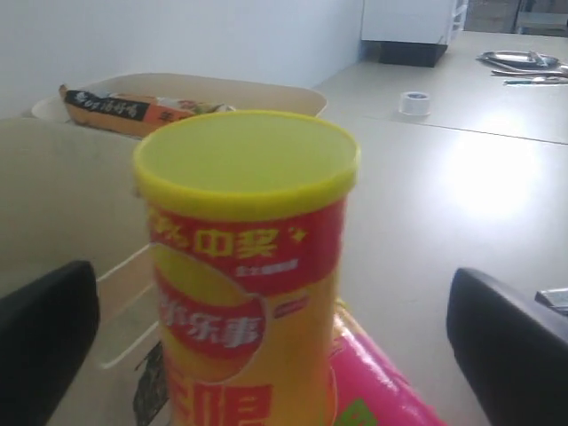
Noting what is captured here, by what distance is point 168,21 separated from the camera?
53.5 cm

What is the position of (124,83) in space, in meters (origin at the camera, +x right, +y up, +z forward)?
(-0.168, 0.117, 0.469)

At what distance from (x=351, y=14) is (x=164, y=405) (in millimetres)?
1085

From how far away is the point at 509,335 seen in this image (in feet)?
0.315

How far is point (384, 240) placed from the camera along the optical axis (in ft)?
1.470

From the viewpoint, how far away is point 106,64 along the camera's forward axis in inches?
18.30

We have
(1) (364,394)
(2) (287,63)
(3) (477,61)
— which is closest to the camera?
(1) (364,394)

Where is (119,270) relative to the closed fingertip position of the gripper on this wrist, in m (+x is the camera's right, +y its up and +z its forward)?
(-0.068, 0.000, 0.061)

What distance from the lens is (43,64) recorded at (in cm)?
40.2

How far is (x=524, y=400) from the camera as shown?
0.297ft

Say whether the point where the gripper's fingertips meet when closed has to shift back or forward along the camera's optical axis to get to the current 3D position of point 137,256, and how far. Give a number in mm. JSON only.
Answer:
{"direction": "forward", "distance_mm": 68}

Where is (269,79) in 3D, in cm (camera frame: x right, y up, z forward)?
(-2.3, 20.8, 79.7)

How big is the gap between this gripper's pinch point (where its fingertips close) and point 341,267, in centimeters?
29.8

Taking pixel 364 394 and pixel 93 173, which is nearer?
pixel 364 394

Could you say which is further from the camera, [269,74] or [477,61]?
[477,61]

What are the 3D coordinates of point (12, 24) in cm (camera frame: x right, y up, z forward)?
(-22.6, 14.2, 37.0)

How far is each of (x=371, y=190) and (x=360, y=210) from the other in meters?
0.054

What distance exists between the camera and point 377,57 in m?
1.302

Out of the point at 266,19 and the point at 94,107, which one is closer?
the point at 94,107

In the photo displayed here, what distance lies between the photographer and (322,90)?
0.978 meters

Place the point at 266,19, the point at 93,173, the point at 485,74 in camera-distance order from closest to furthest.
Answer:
1. the point at 93,173
2. the point at 266,19
3. the point at 485,74

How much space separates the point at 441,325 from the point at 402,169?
0.295 m

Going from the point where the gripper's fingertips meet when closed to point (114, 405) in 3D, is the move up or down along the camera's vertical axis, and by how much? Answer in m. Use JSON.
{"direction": "down", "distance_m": 0.067}

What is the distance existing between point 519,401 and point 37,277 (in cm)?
40.2

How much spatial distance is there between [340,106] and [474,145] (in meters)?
0.276

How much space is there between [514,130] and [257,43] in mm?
453

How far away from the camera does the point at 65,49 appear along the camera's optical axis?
41.9 cm
